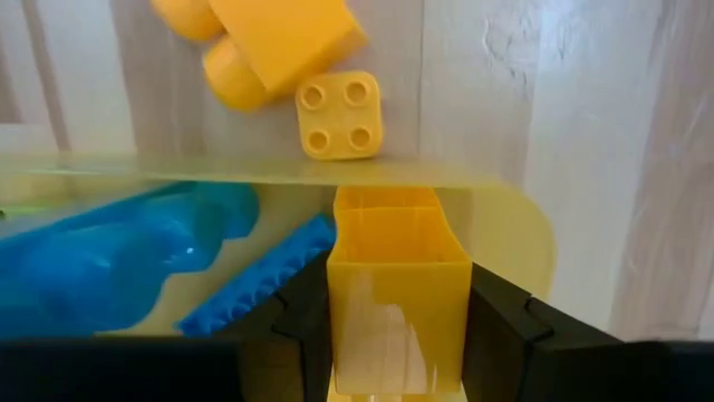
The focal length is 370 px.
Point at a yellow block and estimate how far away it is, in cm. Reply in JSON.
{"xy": [397, 285], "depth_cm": 7.9}
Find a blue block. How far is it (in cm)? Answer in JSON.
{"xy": [87, 266], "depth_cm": 9.0}
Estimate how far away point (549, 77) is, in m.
0.139
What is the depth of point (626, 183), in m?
0.146
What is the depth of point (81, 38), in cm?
16.3
